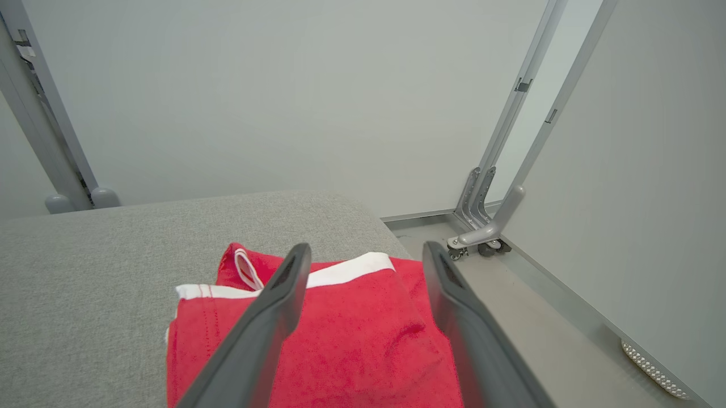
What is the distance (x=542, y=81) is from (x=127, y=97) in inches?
37.61

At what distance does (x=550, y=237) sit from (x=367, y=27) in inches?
26.53

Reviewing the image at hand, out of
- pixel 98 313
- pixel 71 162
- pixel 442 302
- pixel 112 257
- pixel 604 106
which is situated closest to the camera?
pixel 442 302

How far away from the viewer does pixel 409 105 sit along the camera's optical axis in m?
0.682

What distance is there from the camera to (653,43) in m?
0.476

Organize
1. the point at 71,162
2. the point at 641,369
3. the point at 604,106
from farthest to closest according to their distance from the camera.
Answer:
the point at 641,369
the point at 604,106
the point at 71,162

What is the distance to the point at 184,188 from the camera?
595mm

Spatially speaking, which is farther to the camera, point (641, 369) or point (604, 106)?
point (641, 369)

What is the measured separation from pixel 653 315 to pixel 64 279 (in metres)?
0.936

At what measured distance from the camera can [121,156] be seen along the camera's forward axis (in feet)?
1.685

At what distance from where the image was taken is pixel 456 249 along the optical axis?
2.884ft

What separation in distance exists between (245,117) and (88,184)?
1.065ft

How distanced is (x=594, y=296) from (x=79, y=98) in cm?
112.7

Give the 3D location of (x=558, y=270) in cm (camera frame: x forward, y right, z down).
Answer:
(74.0, 52.6, 11.8)

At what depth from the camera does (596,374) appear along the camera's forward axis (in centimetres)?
64.5

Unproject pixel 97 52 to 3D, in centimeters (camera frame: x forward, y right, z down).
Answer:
(41.2, -41.1, -26.9)

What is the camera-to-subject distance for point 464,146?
0.831 meters

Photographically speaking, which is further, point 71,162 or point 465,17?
point 465,17

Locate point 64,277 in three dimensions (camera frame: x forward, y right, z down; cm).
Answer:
(21.5, -23.9, 4.1)

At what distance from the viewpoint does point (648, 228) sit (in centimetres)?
54.4

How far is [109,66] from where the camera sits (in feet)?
1.404

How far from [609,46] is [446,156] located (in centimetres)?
41.4

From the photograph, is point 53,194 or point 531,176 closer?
point 53,194
